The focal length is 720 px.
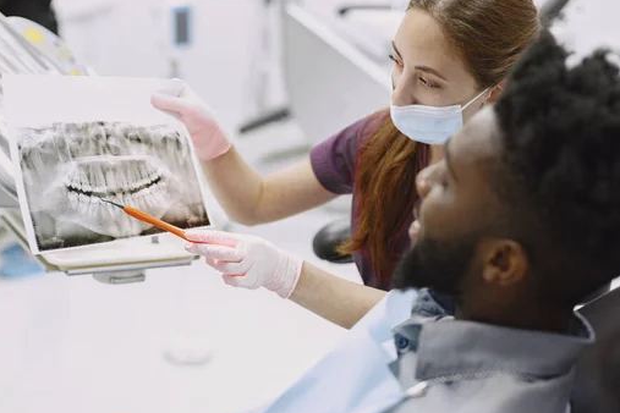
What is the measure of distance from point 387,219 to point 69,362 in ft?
4.27

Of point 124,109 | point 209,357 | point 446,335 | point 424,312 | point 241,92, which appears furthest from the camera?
point 241,92

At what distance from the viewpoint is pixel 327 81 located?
10.5 feet

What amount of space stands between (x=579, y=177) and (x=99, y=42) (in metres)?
4.41

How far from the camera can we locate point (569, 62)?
685 mm

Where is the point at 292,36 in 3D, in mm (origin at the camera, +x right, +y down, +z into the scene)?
(-80, -795, 3383)

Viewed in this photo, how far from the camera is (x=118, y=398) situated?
6.67 ft

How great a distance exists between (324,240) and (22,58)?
726 millimetres

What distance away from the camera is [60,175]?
1.14m

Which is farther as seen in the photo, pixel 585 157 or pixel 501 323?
pixel 501 323

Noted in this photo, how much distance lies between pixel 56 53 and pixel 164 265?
2.31 feet

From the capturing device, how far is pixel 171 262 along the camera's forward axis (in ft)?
4.00

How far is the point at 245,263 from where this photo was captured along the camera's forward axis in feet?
3.84

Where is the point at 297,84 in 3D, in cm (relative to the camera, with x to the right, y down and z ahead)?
(-6, -57, 341)

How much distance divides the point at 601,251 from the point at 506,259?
0.31 feet

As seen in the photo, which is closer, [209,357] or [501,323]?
[501,323]

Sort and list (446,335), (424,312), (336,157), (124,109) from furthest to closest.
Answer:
1. (336,157)
2. (124,109)
3. (424,312)
4. (446,335)

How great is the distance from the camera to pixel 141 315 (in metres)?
2.52

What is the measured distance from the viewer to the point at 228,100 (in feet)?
16.4

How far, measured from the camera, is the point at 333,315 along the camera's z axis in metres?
1.28

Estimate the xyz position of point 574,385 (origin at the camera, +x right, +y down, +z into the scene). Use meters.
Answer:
(0.28, 0.19, 0.77)

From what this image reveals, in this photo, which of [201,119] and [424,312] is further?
[201,119]

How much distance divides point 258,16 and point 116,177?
3.89m
